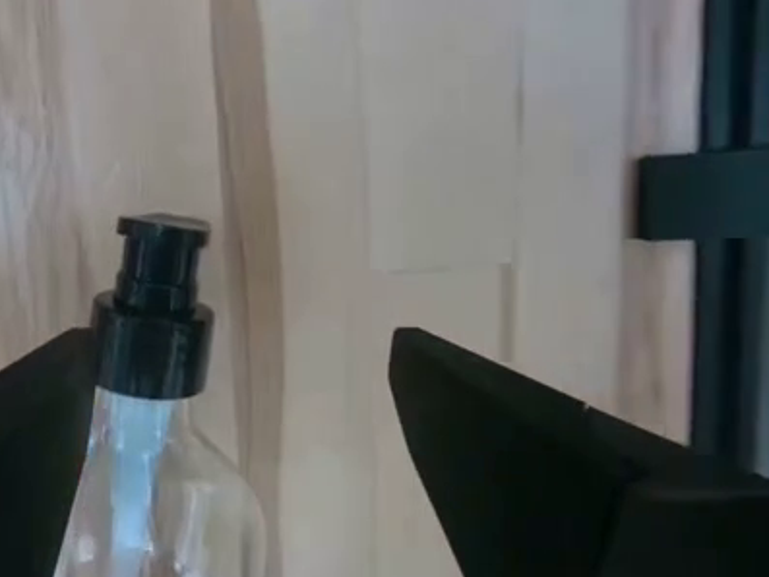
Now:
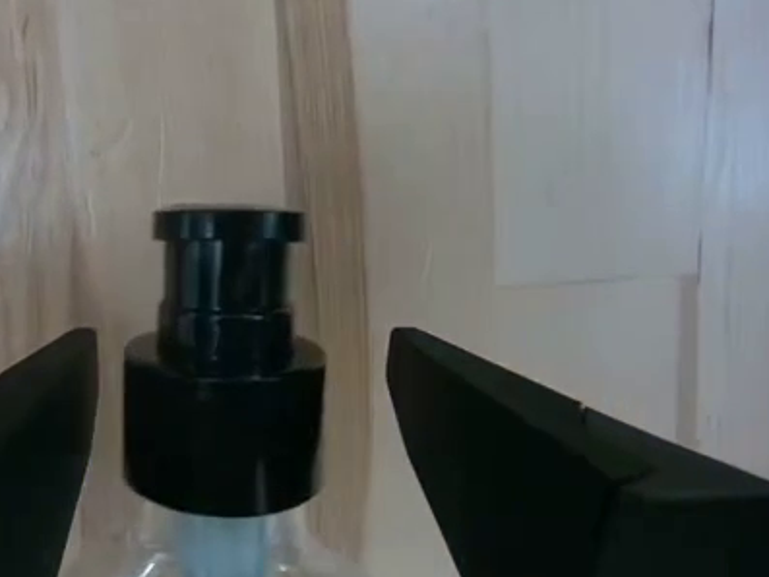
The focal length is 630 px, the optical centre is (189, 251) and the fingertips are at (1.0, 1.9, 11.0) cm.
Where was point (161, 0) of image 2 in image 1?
[137, 82]
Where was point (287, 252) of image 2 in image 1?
[197, 250]
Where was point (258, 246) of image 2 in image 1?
[180, 245]
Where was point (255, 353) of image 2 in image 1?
[171, 308]
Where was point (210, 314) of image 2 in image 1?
[145, 283]
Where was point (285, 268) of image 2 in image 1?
[196, 259]
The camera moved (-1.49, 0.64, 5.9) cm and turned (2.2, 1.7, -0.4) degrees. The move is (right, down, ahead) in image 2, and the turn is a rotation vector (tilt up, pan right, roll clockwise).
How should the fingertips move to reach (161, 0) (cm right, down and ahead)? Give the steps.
In image 1: (137, 82)
Lens distortion: small
Without the rotation = (137, 82) rotated by (-2.2, -1.7, 0.4) degrees = (120, 107)
Disparity in y = 107 − 0 = 107 px
Pixels from centre = 107 − 251 = -144 px
Depth = (focal length × move down − pixels from centre × move ahead) ÷ disparity = (630 × 0.64 − (-144) × 5.9) ÷ 107 = (403.2 − (-849.6)) ÷ 107 = 1252.8 ÷ 107 = 11.7 cm
Right of the camera = (x − centre x) × depth ÷ focal length = (161 − 189) × 11.7 ÷ 630 = -0.5 cm
Down from the camera = (y − centre y) × depth ÷ focal length = (0 − 251) × 11.7 ÷ 630 = -4.7 cm
From the fingertips = (right, down, depth) − fingertips = (-0.5, -4.7, 11.7) − (1.0, 1.9, 11.0) = (-1.5, -6.6, 0.7) cm
If I closed now, would that point be between the fingertips? no
